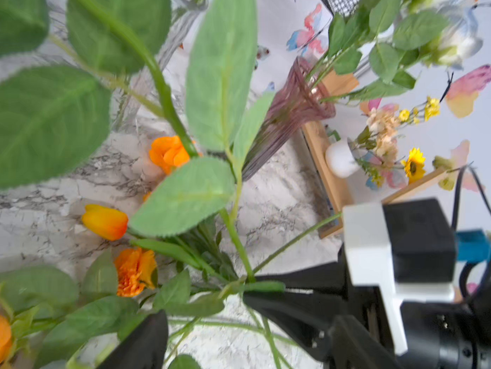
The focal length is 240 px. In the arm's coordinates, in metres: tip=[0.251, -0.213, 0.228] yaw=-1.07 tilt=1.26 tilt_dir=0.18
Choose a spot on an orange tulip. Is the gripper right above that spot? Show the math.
Orange tulip: at (105, 220)
Where the gripper would land: (85, 360)
Gap right in the image ≈ -0.034 m, after correcting for the viewing angle (in raw pixels, the point is right of the landing spot)
Gap up in the image ≈ 0.110 m
Image right, in the arm's axes = (cos(yaw), sin(yaw)) = (cos(-1.07), sin(-1.07)) = (0.480, -0.877)
Image up, in the arm's axes = (-sin(yaw), cos(yaw)) = (0.877, 0.480)
Move = gap right × image right + gap up × image up = -0.034 × (0.480, -0.877) + 0.110 × (0.877, 0.480) = (0.080, 0.083) m
New position = tip + move = (0.251, -0.213) + (0.080, 0.083) = (0.331, -0.130) m
Distance to move = √(0.080² + 0.083²) = 0.115 m
Lined up (within 0.02 m)? 0.115 ≥ 0.02, so no
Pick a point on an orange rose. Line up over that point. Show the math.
Orange rose: at (136, 263)
Where the gripper would land: (85, 360)
Gap right in the image ≈ 0.007 m
Gap up in the image ≈ 0.077 m
Image right, in the arm's axes = (cos(yaw), sin(yaw)) = (cos(-1.07), sin(-1.07)) = (0.480, -0.877)
Image up, in the arm's axes = (-sin(yaw), cos(yaw)) = (0.877, 0.480)
Move = gap right × image right + gap up × image up = 0.007 × (0.480, -0.877) + 0.077 × (0.877, 0.480) = (0.071, 0.031) m
New position = tip + move = (0.251, -0.213) + (0.071, 0.031) = (0.322, -0.182) m
Distance to move = √(0.071² + 0.031²) = 0.077 m
Lined up to begin with (within 0.02 m)? 0.077 ≥ 0.02, so no
